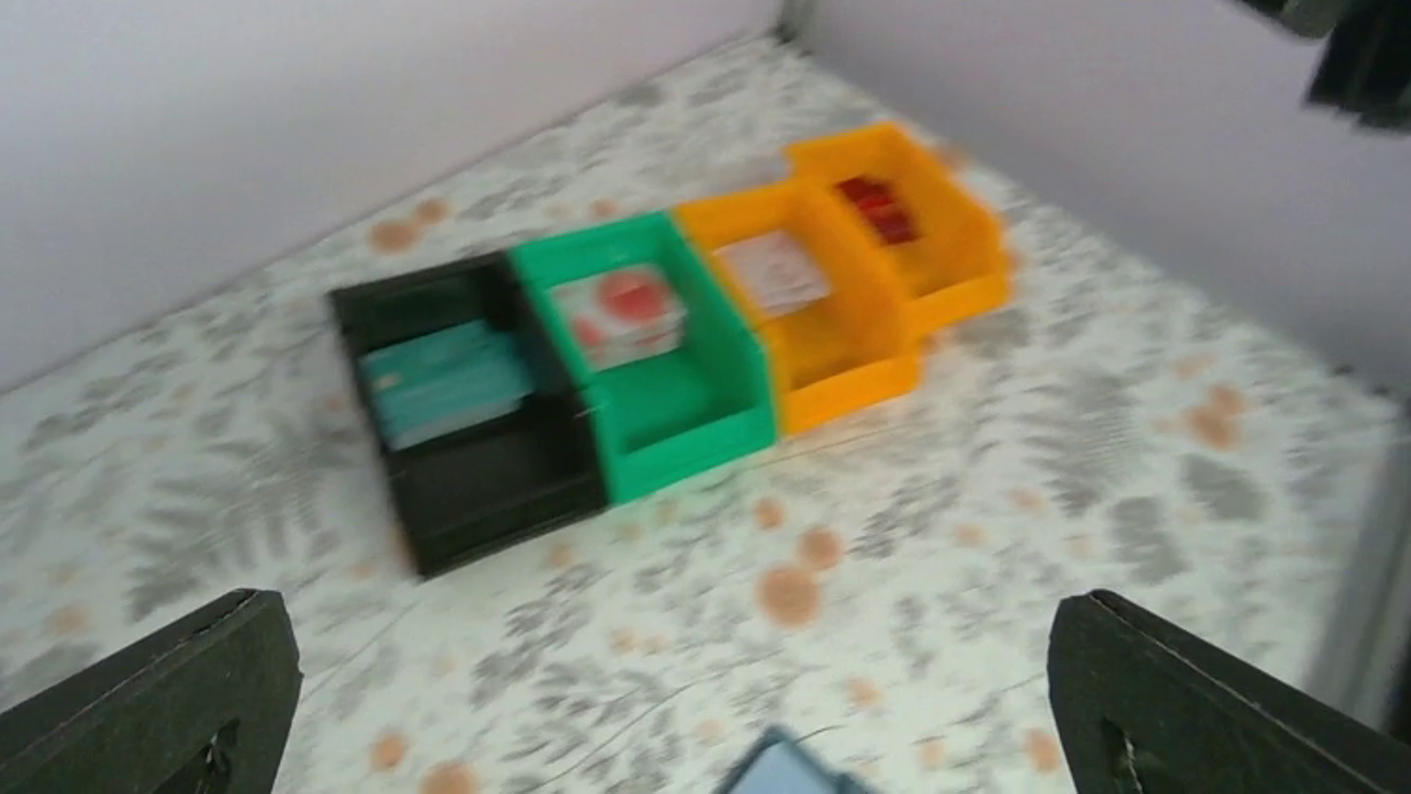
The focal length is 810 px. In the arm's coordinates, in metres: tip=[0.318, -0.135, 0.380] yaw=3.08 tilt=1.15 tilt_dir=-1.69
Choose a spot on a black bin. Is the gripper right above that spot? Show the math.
Black bin: at (494, 462)
Going straight down, the gripper lands: below the picture
Error right in the picture: about -0.069 m
Error up in the picture: about 0.250 m
Picture right, in the arm's axes = (cos(yaw), sin(yaw)) = (cos(3.08), sin(3.08)) = (-0.998, 0.062)
Picture up, in the arm's axes = (-sin(yaw), cos(yaw)) = (-0.062, -0.998)
Move = error right * picture right + error up * picture up = -0.069 * (-0.998, 0.062) + 0.250 * (-0.062, -0.998) = (0.053, -0.254) m
New position = tip + move = (0.318, -0.135) + (0.053, -0.254) = (0.371, -0.389) m
Length of the move = sqrt(0.053^2 + (-0.254)^2) = 0.259 m
Lined up (within 0.02 m)? 0.259 >= 0.02, so no
